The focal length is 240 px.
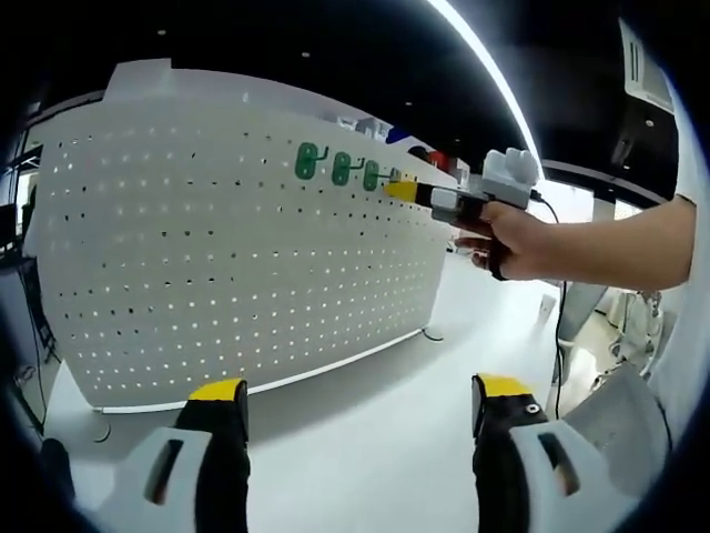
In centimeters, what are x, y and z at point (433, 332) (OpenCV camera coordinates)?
(18.9, 15.3, 55.8)

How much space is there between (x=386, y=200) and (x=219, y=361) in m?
0.330

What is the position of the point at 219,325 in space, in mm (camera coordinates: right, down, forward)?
(-163, 63, 236)

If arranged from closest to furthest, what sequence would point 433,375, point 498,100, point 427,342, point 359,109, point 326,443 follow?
1. point 326,443
2. point 433,375
3. point 427,342
4. point 498,100
5. point 359,109

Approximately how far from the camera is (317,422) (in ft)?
0.870

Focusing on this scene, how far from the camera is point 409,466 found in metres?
0.206

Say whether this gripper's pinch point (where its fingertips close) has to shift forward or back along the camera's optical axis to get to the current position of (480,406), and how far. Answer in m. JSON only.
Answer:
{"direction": "back", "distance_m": 0.046}

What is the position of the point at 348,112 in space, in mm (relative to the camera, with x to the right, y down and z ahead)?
(-132, -2283, 2824)

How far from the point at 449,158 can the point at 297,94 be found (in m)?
3.314

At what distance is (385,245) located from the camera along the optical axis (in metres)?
0.378

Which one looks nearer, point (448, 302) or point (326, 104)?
point (448, 302)

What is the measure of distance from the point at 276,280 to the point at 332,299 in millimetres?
94

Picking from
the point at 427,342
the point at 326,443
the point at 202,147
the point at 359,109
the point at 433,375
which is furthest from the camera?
the point at 359,109

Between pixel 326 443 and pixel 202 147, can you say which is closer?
pixel 202 147

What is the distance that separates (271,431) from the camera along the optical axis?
233 mm

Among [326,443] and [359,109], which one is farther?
[359,109]

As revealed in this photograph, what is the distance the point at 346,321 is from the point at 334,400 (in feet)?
0.419

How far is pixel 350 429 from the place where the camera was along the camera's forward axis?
261mm

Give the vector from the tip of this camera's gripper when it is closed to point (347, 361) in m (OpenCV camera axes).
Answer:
(-0.016, 0.113, 0.282)

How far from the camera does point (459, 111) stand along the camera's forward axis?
8.842 ft

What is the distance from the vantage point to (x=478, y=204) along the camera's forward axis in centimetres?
24.2

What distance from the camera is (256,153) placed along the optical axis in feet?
0.684

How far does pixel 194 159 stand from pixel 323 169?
15.2 centimetres

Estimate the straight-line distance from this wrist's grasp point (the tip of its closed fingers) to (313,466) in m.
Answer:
0.192

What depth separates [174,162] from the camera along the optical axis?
15.5 centimetres

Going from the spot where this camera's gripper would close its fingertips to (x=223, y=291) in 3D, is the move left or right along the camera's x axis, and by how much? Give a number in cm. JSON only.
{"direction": "left", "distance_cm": 14.7}

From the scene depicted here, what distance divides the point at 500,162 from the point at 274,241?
284mm
